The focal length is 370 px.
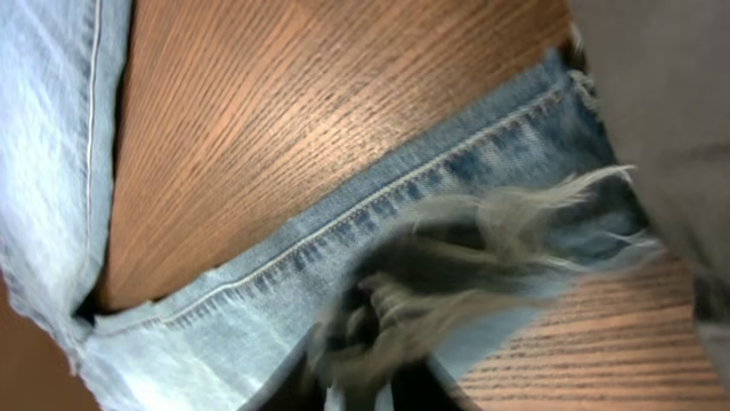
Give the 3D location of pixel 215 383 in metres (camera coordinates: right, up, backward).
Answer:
(-0.125, -0.153, -0.314)

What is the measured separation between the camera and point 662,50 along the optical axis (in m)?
0.070

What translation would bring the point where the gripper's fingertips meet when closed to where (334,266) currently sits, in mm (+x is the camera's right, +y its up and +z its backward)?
(-12, 8, -67)

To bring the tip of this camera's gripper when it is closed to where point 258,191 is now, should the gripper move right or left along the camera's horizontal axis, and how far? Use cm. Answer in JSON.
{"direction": "left", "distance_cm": 4.7}

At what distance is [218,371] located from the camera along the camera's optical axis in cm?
29.7

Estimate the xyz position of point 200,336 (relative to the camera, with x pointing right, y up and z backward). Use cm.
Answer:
(-12.4, -10.2, -28.4)

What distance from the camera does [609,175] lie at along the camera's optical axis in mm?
88

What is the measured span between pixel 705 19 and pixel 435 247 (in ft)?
0.276

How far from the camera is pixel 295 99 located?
0.447 feet

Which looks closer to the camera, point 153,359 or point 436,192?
point 436,192

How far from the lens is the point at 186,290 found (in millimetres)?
260

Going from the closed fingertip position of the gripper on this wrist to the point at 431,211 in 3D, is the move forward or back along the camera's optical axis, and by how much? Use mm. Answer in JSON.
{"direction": "forward", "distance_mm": 26}

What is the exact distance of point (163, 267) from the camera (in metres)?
0.272

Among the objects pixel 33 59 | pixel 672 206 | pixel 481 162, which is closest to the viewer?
pixel 672 206

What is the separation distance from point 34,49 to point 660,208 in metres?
0.327

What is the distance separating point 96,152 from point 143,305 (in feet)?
0.493

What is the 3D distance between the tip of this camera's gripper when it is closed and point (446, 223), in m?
0.047

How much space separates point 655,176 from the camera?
8.1cm

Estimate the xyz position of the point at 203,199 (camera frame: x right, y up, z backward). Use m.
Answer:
(-0.086, 0.003, -0.200)

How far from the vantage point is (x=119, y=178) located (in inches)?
9.85

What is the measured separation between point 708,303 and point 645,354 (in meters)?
0.027

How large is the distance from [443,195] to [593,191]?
4.1 cm

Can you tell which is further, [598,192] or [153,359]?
[153,359]

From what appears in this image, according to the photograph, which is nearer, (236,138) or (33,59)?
(236,138)

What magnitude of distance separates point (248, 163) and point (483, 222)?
0.349 feet

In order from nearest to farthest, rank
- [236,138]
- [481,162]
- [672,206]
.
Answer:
[672,206]
[481,162]
[236,138]

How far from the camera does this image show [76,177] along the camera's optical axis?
281 mm
